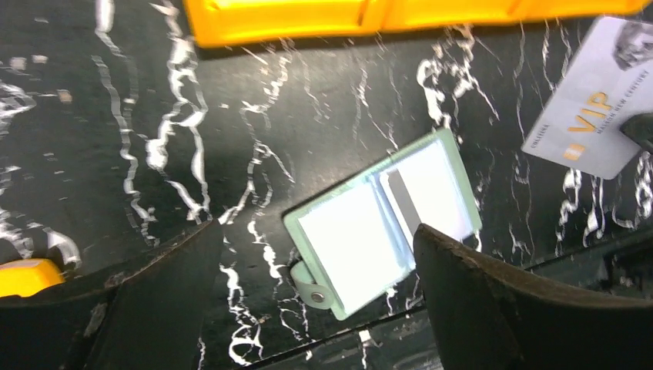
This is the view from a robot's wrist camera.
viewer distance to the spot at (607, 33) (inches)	6.5
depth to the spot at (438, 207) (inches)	11.2
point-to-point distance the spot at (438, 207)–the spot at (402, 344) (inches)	5.4
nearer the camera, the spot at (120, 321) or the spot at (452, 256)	spot at (120, 321)
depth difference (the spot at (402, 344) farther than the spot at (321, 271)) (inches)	2.0
